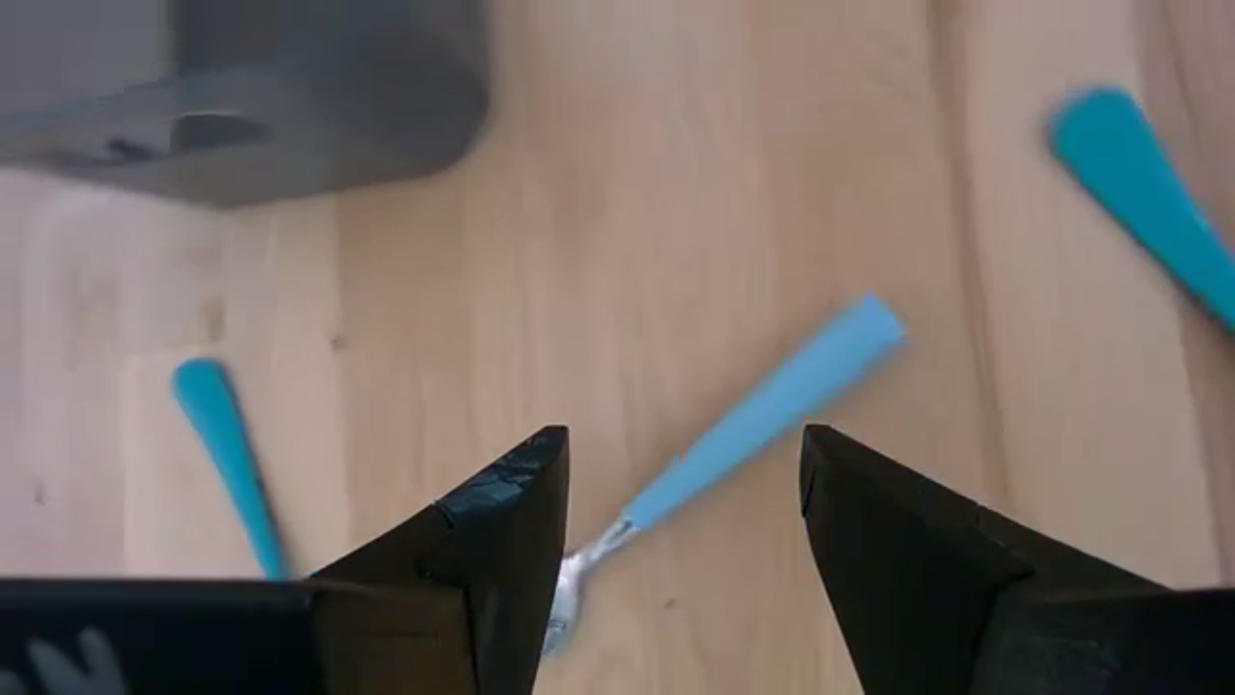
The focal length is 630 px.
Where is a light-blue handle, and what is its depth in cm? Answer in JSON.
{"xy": [855, 340], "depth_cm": 16.2}
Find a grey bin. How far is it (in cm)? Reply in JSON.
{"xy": [217, 103], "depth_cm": 13.6}
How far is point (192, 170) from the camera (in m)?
0.175
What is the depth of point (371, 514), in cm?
19.7
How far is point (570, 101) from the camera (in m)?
0.194
